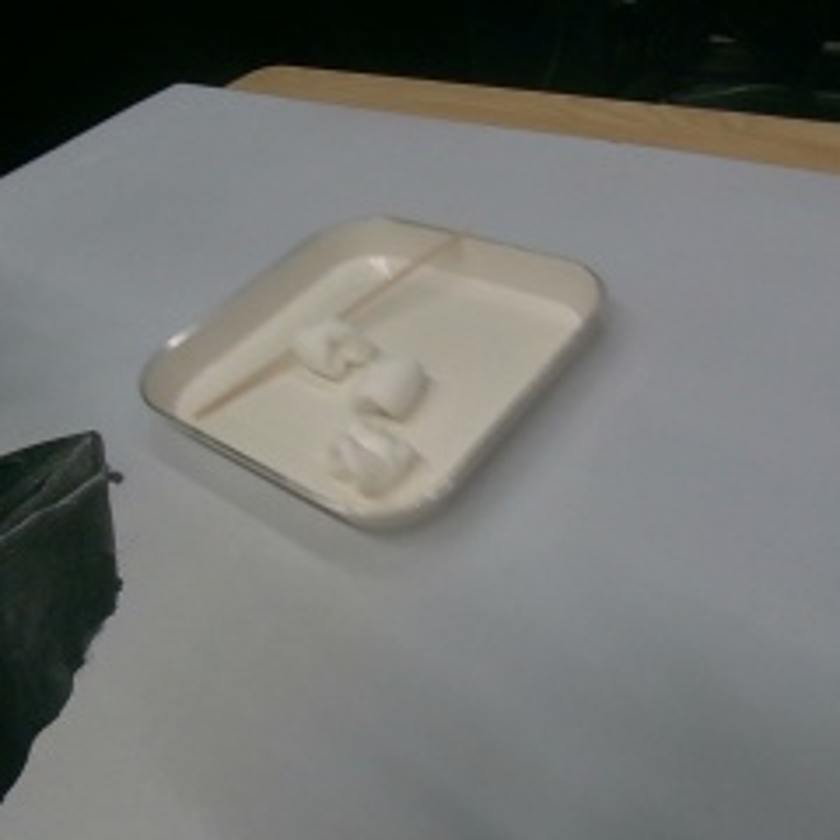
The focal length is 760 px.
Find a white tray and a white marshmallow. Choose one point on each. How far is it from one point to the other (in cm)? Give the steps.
White tray: at (481, 306), depth ≈ 33.2 cm
White marshmallow: at (386, 393), depth ≈ 29.3 cm
Offset across the image ≈ 5.6 cm
Depth offset = 33.2 − 29.3 = 3.9 cm
Distance = √(offset across the image² + depth offset²) = √(5.6² + 3.9²) = 6.8 cm
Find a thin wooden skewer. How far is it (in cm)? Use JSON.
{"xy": [435, 253], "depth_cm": 35.4}
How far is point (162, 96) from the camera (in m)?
0.63
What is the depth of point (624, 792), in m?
0.18
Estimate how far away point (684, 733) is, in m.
0.19
